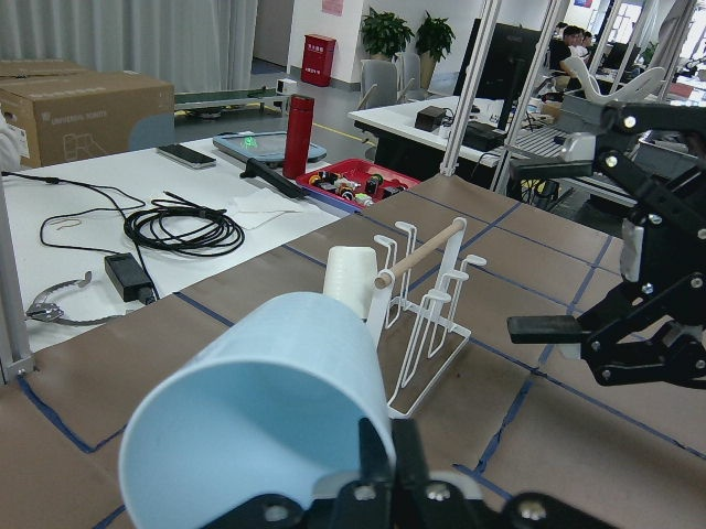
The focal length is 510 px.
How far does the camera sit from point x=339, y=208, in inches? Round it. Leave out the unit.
50
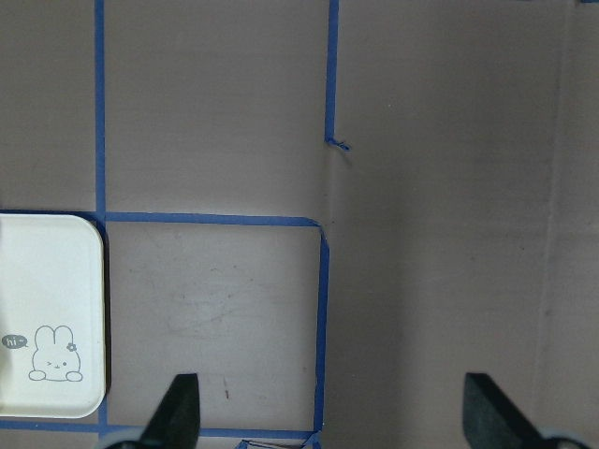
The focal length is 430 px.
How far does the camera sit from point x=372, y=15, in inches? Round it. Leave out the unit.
17
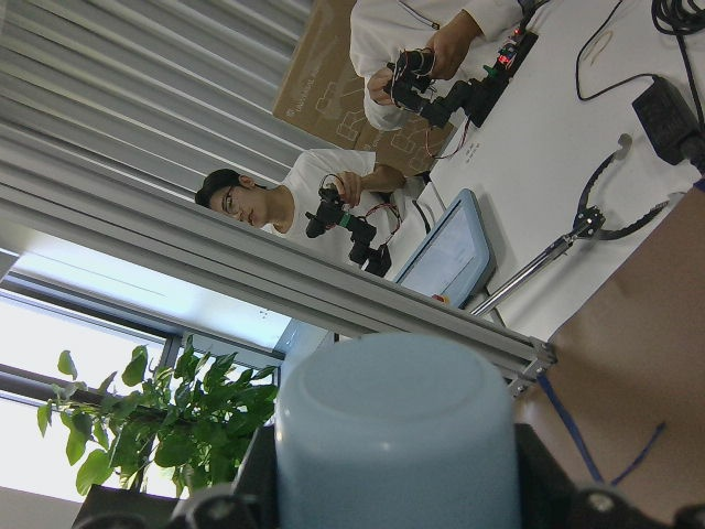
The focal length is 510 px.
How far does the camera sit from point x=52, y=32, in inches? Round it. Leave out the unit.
113
